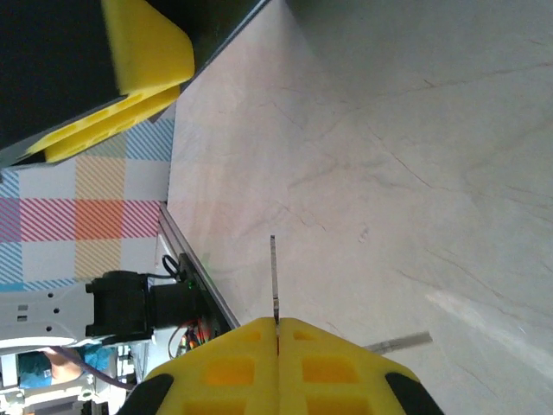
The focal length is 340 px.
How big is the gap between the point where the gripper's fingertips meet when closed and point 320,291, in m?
0.16

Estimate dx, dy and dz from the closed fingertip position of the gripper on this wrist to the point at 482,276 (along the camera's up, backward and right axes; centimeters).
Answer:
(0.5, -5.6, 9.1)

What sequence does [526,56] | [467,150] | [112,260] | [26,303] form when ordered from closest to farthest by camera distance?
[526,56] < [467,150] < [26,303] < [112,260]

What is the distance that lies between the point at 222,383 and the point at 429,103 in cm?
16.3

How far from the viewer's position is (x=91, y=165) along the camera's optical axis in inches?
25.50

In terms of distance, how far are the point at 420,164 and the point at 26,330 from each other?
39.2 centimetres

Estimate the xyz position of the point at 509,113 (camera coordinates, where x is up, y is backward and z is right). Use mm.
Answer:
(39, -139, 98)

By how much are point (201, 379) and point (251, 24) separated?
36.7cm

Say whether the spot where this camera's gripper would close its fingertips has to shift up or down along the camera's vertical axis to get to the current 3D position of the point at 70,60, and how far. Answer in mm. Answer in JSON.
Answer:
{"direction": "up", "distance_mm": 76}

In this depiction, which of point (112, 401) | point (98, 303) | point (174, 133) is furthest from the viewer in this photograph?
point (112, 401)

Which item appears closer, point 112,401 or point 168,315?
point 168,315

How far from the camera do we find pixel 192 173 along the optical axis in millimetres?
532

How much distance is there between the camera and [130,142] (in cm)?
66.7

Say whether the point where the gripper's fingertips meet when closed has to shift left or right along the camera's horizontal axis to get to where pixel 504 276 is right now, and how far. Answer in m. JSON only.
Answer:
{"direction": "right", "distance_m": 0.095}

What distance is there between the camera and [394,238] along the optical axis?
19.1 cm

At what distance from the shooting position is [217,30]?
0.12m

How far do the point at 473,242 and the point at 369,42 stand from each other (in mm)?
134

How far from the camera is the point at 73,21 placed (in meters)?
0.09

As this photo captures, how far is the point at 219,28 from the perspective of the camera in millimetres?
123

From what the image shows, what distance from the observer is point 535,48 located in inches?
5.18

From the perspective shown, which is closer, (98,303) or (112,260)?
(98,303)

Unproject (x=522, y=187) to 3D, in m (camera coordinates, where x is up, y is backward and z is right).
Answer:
(0.009, -0.135, 0.100)

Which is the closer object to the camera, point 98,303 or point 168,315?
point 98,303

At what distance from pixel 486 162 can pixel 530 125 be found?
21 millimetres

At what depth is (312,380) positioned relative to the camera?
0.222 feet

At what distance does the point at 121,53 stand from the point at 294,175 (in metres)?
0.19

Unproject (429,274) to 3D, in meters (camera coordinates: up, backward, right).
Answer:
(-0.033, -0.171, 0.080)
